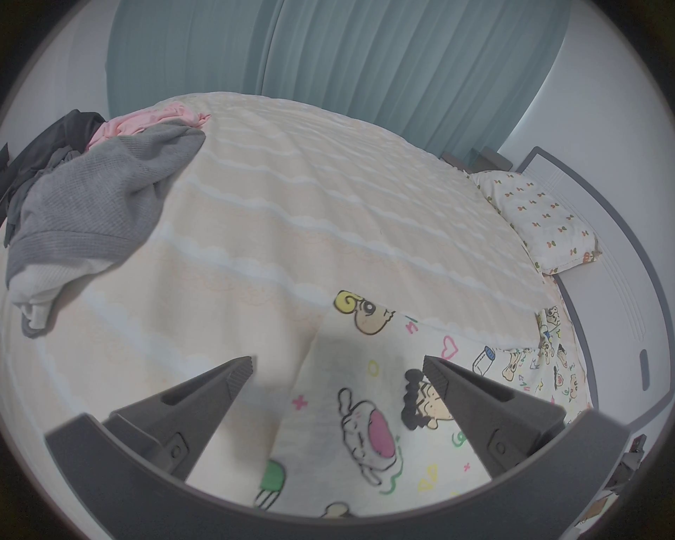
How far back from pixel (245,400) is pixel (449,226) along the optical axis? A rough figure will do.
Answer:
210 millimeters.
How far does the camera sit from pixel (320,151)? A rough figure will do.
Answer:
319 millimeters.
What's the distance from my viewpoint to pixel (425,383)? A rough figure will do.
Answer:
118 millimeters.
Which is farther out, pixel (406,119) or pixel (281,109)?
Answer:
Pixel (406,119).
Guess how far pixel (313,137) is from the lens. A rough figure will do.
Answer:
373 millimeters.
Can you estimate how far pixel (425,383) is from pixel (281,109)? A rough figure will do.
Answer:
829 millimeters.
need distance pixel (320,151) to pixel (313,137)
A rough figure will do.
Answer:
100 millimeters.
